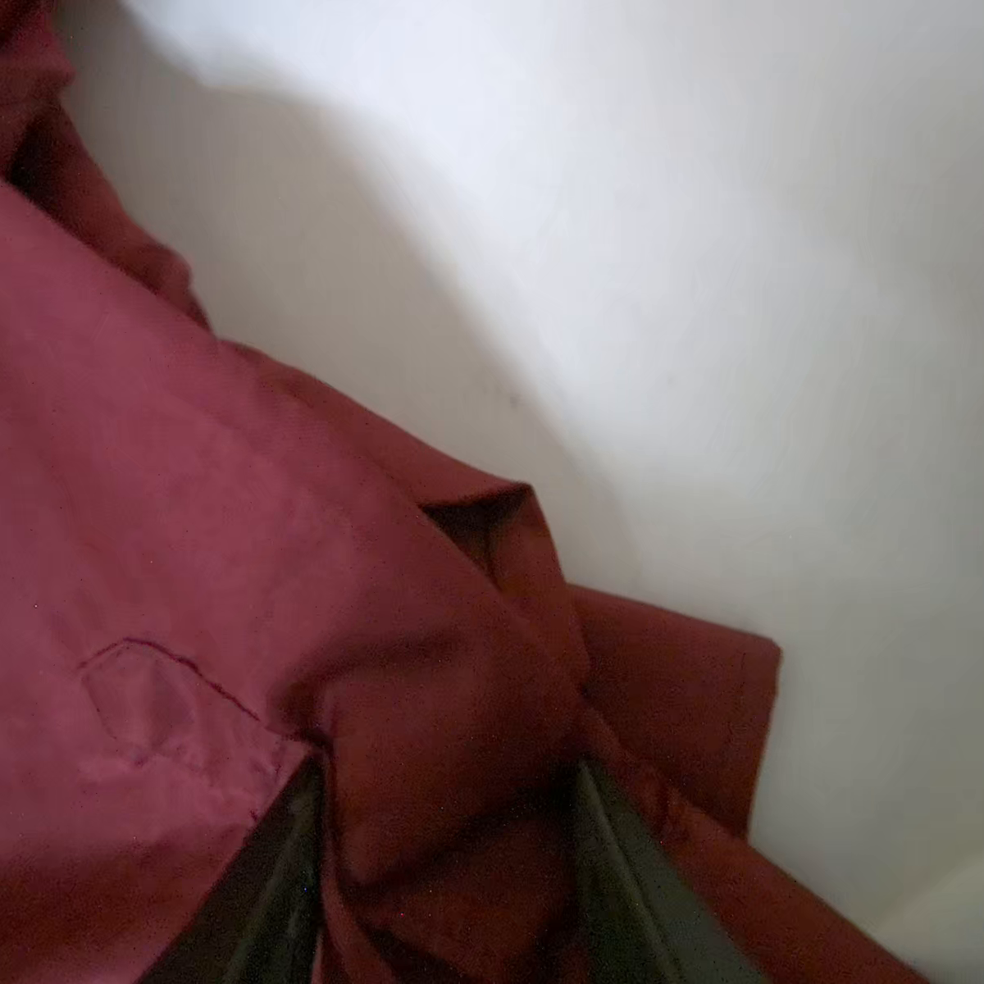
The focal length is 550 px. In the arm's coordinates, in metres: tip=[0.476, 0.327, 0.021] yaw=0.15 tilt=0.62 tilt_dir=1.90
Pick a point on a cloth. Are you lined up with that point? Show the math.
Cloth: at (56, 568)
Going straight down, the gripper lands at: (446, 774)
Offset right in the picture ≈ -0.079 m
Offset up in the picture ≈ 0.036 m
Picture right, in the arm's axes = (cos(yaw), sin(yaw)) = (cos(0.15), sin(0.15)) = (0.989, 0.149)
Picture up, in the arm's axes = (-sin(yaw), cos(yaw)) = (-0.149, 0.989)
Move = offset right * picture right + offset up * picture up = -0.079 * (0.989, 0.149) + 0.036 * (-0.149, 0.989) = (-0.083, 0.024) m
Target = tip + move = (0.476, 0.327) + (-0.083, 0.024) = (0.393, 0.351) m
Distance to move = sqrt((-0.083)^2 + 0.024^2) = 0.086 m
Lined up (within 0.02 m)? 0.086 >= 0.02, so no
